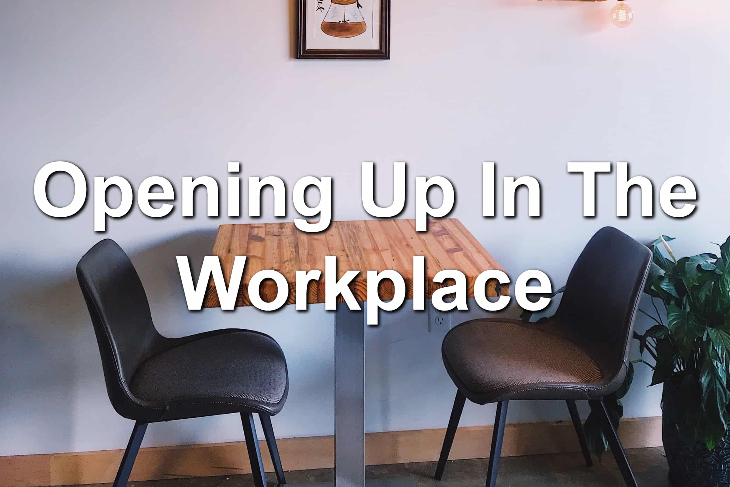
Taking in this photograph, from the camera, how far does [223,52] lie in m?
2.01

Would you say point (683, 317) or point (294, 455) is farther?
point (294, 455)

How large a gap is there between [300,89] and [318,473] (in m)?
1.27

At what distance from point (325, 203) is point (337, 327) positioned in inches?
21.4

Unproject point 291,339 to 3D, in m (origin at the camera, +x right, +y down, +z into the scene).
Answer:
(-0.24, 0.32, 2.22)

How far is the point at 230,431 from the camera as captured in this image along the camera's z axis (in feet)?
7.41

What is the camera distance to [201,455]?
2.24 metres

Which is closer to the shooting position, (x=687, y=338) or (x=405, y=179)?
(x=687, y=338)

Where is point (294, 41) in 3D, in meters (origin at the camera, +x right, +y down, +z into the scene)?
(-0.21, -0.61, 2.02)

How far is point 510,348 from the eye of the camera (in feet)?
6.17

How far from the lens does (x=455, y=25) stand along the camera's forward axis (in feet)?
6.80

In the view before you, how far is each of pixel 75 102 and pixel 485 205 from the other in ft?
4.31

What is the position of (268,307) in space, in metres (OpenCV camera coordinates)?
(-0.23, 0.15, 1.55)

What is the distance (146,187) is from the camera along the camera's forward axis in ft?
6.79

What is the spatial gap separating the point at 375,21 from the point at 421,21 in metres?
0.15

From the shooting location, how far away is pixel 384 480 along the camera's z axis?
2195mm

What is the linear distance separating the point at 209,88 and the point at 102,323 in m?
0.80

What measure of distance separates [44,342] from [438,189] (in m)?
1.36

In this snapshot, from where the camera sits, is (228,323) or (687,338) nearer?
(687,338)

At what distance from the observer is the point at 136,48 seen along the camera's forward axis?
6.48 feet

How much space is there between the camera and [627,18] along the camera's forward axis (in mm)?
2059
